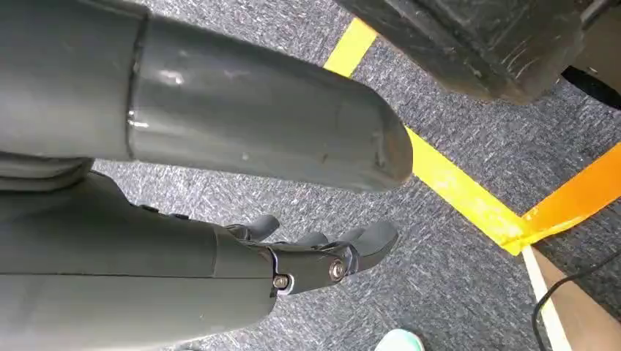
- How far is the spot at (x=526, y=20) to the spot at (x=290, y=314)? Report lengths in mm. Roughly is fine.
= 894
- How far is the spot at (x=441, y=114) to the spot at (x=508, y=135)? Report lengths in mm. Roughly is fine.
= 121
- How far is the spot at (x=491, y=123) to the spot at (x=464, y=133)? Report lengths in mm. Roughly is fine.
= 46
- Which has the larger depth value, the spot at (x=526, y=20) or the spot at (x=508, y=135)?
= spot at (x=508, y=135)
